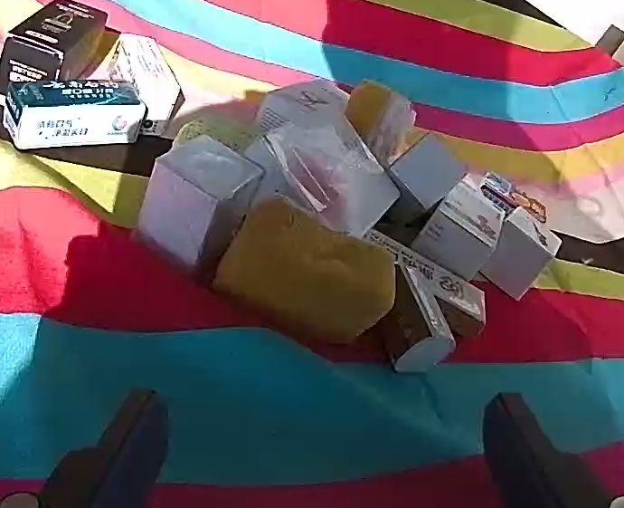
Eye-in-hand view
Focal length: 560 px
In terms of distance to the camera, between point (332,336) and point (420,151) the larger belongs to point (420,151).
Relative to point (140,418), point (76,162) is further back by 15.5 centimeters.
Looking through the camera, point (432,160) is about 30.8 centimeters away.
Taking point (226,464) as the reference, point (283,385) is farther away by 3.4 centimeters.
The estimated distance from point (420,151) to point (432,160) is 0.9 centimeters.
